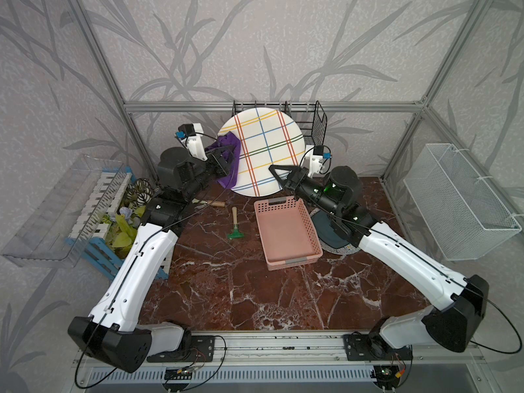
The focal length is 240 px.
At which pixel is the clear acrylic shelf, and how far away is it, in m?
(65, 216), 0.709 m
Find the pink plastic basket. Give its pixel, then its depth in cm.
(287, 232), 100.2 cm
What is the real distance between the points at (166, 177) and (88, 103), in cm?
58.7
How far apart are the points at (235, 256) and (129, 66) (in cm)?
79.9
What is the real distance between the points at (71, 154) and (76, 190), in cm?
10.9
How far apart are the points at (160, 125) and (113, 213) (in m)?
0.465
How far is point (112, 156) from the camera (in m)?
0.927
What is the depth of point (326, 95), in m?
0.955
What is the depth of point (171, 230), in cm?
46.2
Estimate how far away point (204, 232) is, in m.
1.029
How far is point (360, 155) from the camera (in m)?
1.190
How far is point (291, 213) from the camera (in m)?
1.082
